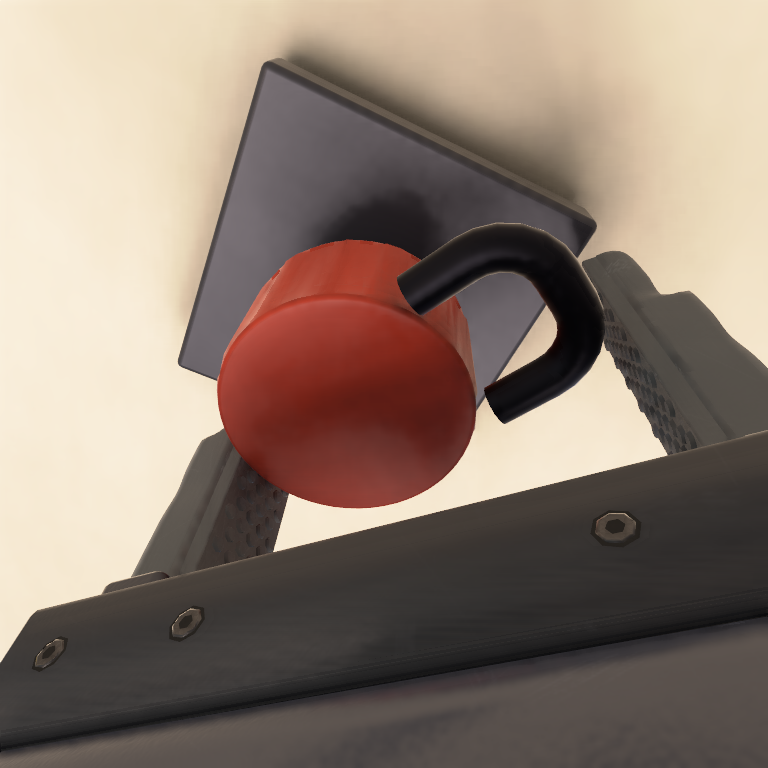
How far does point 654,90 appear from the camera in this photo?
0.478 ft

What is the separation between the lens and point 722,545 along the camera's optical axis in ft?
0.172

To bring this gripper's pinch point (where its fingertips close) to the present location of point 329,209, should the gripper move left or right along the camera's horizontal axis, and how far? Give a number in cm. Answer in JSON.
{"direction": "left", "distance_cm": 2.7}

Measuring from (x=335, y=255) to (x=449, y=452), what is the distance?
47 mm

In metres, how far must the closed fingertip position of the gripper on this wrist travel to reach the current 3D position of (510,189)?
0.043

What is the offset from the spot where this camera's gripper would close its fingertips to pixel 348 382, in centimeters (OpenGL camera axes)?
(-2.0, -1.0, 4.3)

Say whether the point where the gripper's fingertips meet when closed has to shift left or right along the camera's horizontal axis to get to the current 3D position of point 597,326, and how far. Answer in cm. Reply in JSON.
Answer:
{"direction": "right", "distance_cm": 2.3}

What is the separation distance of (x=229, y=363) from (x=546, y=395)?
2.34 inches

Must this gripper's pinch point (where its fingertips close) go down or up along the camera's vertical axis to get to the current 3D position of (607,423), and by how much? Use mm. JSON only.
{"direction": "down", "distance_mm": 24}

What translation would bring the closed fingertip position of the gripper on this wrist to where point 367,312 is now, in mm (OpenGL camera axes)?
(-16, 2, 51)

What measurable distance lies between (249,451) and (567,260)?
0.073m

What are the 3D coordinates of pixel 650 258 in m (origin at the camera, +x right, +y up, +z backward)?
(0.077, 0.036, -0.168)

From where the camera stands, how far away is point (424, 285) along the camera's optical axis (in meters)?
0.096

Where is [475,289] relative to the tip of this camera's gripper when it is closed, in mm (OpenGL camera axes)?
(12, 15, -3)

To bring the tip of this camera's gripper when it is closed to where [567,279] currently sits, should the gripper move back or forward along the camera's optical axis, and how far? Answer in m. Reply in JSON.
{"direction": "back", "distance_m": 0.062}

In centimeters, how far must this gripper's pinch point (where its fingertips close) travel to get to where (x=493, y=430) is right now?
6.2

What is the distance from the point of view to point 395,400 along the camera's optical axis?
11.4cm

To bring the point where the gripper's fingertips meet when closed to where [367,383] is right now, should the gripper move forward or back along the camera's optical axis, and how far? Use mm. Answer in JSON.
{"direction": "back", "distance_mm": 43}

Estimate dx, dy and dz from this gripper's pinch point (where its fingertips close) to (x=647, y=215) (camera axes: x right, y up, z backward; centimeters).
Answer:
(6.0, 3.7, -0.7)

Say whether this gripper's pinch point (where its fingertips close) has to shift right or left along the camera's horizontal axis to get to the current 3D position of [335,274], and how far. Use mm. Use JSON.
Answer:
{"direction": "left", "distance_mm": 22}
